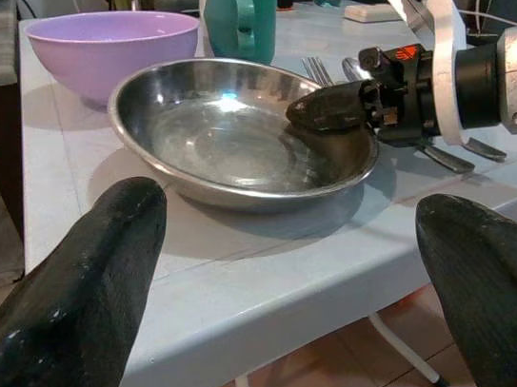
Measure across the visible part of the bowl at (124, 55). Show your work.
True size ≈ 12.1 cm
Opposite edges: (40, 61), (194, 51)
Apparent size = √((194 - 40)² + (61 - 51)²) = 154 px
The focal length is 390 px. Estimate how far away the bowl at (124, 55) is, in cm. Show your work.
Depth = focal length · true size / apparent size = 390 · 12.1 / 154 = 30.6 cm
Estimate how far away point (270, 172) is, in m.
0.251
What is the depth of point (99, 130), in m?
0.298
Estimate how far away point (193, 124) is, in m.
0.278
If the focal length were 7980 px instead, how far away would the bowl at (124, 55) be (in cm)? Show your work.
Depth = focal length · true size / apparent size = 7980 · 12.1 / 154 = 627.0 cm
